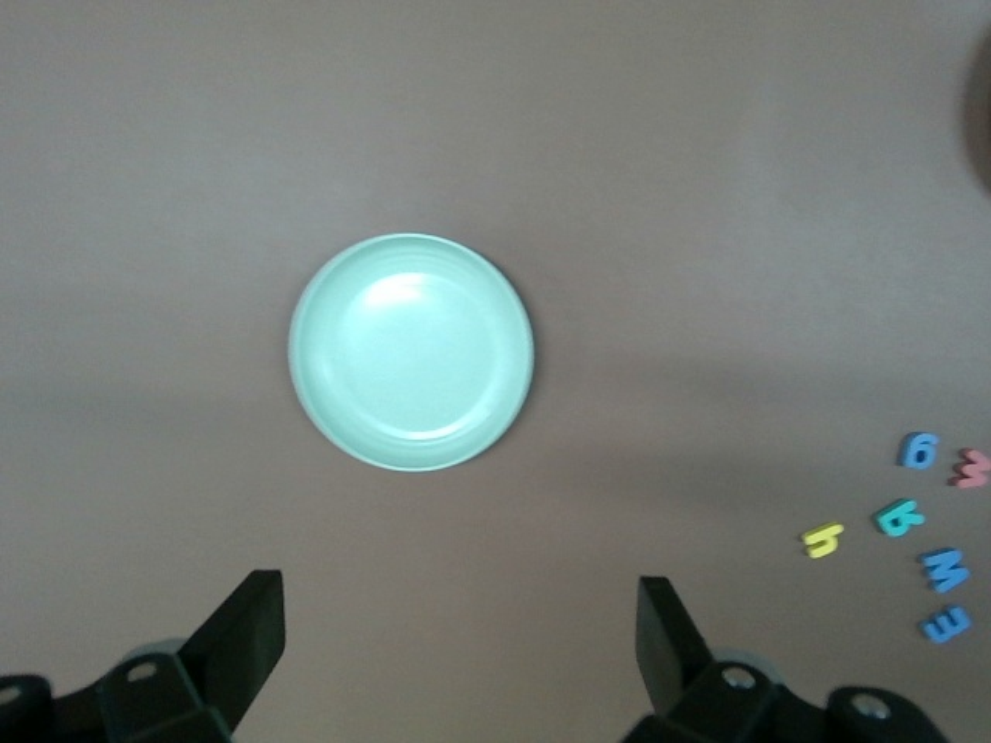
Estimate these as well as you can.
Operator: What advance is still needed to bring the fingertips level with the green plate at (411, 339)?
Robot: ~36.2cm
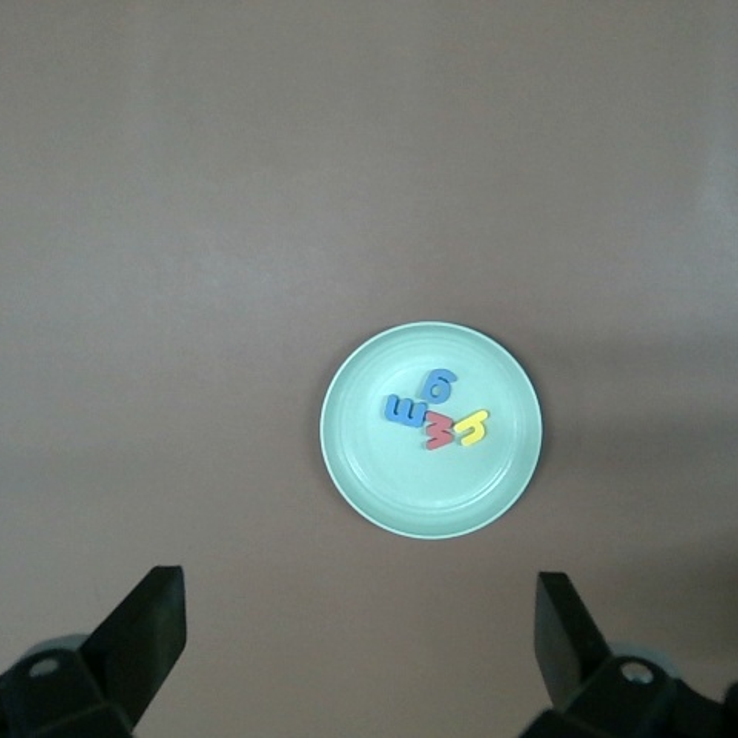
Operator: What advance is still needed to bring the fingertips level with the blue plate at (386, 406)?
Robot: ~39.3cm
